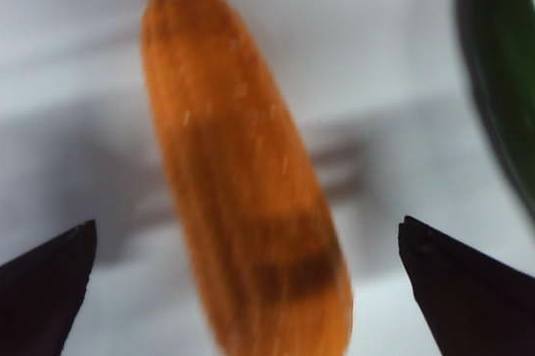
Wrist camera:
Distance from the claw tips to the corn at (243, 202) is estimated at 0.011 meters.
